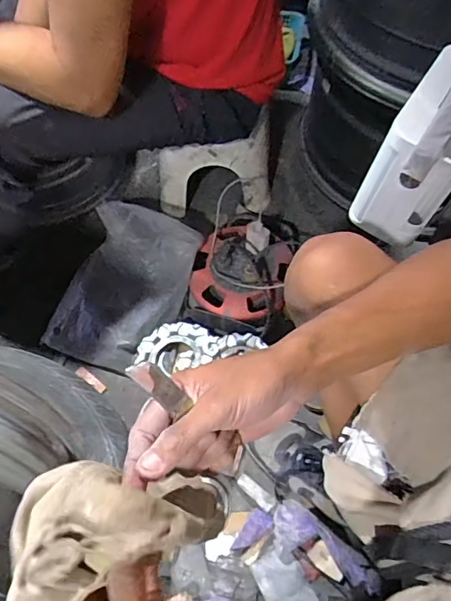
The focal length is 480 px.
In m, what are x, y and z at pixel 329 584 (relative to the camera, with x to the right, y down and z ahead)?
(0.155, 0.426, 0.691)

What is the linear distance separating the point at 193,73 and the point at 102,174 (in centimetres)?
39.8

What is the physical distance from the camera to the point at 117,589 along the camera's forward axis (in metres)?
0.26

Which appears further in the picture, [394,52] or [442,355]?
[394,52]

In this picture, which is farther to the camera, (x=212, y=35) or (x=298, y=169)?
(x=298, y=169)

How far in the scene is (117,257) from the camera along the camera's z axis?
0.89 meters

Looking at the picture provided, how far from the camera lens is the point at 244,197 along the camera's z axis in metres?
1.01

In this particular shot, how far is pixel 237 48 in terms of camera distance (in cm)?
68.4

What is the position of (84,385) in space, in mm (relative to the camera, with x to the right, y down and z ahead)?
(-209, 128, 712)

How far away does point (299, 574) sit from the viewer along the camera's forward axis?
69.7 cm

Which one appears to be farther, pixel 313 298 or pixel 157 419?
pixel 313 298

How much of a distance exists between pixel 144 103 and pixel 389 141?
347 millimetres

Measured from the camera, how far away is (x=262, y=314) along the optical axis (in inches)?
32.91

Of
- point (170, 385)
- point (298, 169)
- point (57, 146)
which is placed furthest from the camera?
point (298, 169)

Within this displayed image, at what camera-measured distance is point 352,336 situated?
372 millimetres

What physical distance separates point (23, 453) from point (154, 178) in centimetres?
74.6

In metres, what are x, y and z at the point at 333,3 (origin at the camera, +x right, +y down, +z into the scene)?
(0.163, -0.443, 0.720)

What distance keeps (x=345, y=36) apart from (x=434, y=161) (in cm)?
34.4

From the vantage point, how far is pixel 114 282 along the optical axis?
884 mm

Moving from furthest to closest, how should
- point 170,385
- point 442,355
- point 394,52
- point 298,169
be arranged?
point 298,169 > point 394,52 > point 442,355 > point 170,385

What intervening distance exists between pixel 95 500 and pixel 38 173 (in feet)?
1.71

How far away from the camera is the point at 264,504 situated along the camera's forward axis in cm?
75.1

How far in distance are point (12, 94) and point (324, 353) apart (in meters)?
0.49
